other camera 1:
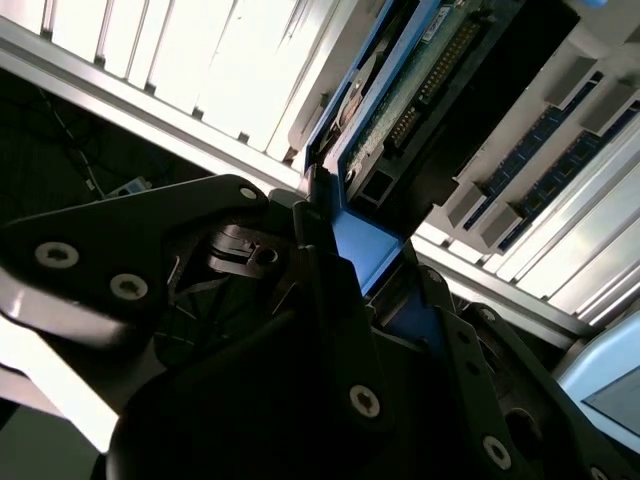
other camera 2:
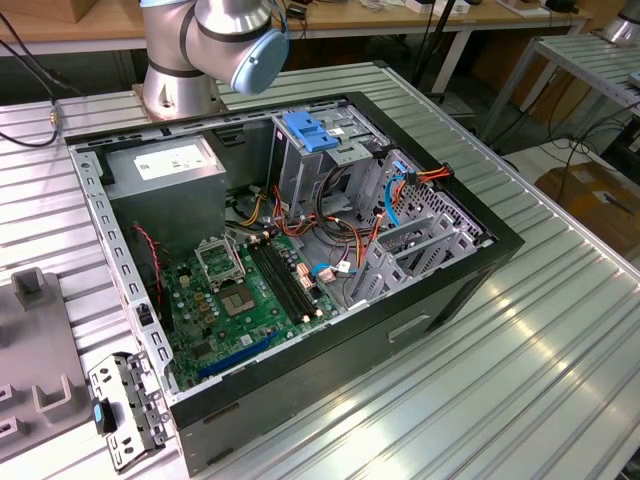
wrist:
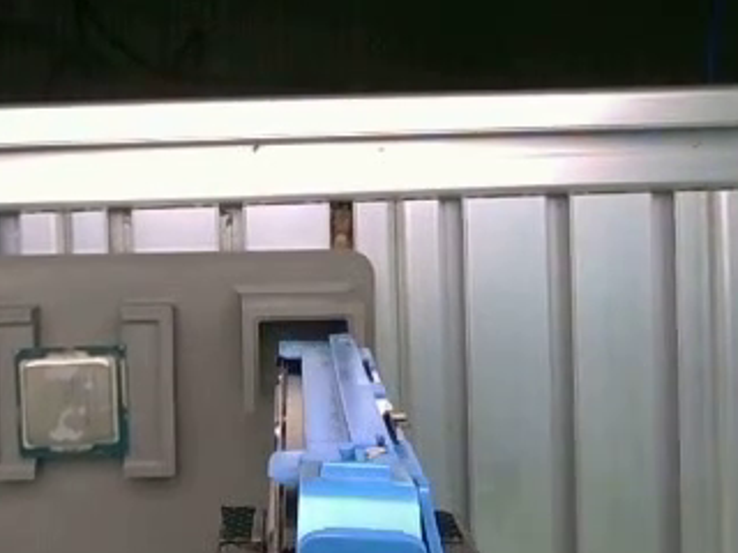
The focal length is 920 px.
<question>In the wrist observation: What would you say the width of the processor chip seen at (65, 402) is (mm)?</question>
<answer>36 mm.</answer>
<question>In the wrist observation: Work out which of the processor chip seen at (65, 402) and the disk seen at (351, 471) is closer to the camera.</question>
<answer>The disk.</answer>
